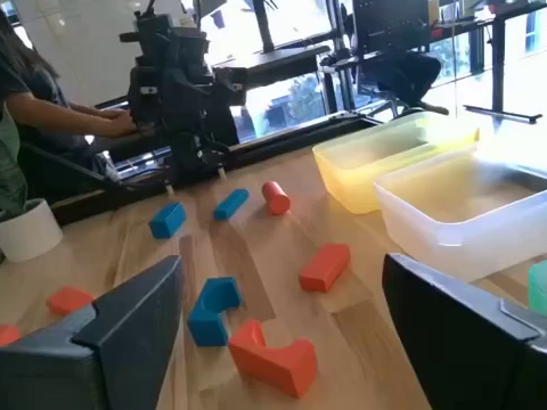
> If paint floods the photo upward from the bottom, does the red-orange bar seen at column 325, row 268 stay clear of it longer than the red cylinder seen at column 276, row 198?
no
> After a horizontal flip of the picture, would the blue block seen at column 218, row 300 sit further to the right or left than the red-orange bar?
right
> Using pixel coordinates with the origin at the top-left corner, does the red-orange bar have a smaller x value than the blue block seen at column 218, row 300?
no
